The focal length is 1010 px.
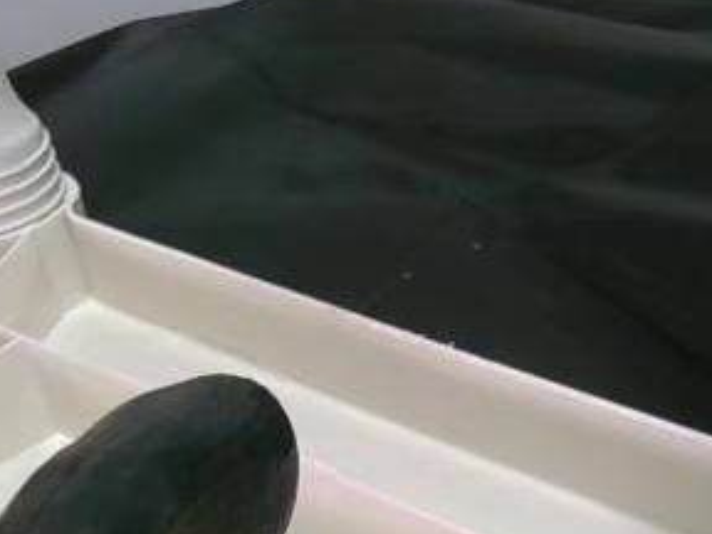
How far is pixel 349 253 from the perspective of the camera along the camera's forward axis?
0.388 meters

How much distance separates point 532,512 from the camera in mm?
252

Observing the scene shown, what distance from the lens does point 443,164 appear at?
44.2 centimetres

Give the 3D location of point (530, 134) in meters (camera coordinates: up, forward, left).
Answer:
(0.059, 0.456, -0.079)

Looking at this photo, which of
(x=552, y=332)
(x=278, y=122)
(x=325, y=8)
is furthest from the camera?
(x=325, y=8)

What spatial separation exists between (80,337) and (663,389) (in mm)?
182

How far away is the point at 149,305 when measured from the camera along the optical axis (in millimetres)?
328

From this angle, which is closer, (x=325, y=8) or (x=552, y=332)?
(x=552, y=332)

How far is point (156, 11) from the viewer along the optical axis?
612mm

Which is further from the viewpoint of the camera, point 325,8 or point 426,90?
point 325,8

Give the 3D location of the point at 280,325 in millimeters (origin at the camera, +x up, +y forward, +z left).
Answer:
(-17, 295, 20)

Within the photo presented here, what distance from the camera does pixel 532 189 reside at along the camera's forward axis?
41.5 centimetres

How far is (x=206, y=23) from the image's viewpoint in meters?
0.596

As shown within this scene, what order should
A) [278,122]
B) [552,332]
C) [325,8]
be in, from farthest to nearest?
1. [325,8]
2. [278,122]
3. [552,332]

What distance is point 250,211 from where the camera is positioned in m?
0.422

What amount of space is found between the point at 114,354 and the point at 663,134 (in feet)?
0.844

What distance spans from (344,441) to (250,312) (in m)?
0.047

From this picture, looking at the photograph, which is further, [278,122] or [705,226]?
[278,122]

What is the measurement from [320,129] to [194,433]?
403 millimetres

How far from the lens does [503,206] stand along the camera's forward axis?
40.7 centimetres

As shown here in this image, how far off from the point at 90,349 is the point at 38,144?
0.069 m

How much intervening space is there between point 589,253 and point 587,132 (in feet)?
0.329

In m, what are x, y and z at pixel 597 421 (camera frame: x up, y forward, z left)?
(-0.037, 0.238, -0.058)
